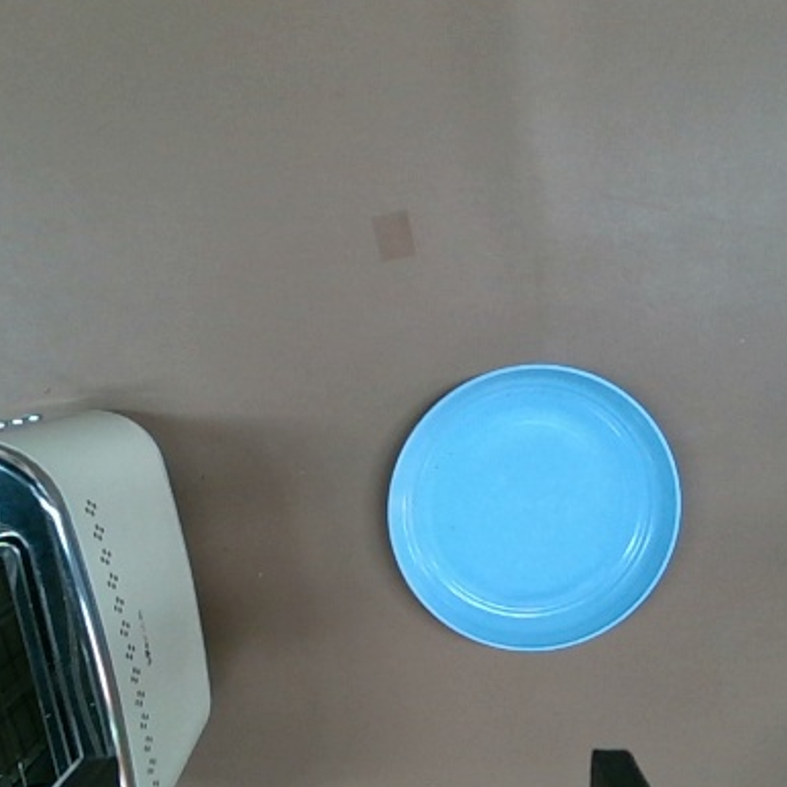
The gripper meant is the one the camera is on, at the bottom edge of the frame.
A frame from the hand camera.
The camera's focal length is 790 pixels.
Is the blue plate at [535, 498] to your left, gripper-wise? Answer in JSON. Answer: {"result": false}
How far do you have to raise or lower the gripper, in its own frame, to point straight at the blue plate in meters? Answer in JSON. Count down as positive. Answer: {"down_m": -0.010}
